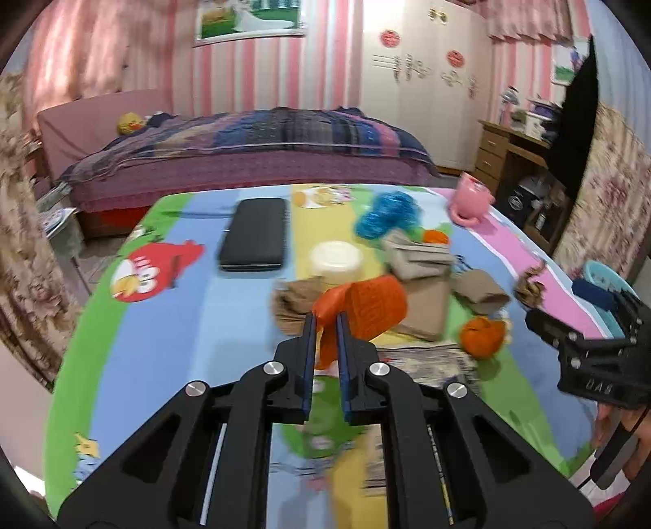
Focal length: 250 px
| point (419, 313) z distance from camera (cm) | 22.3 |
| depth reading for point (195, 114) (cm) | 237.4 |
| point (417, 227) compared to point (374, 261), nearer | point (374, 261) |
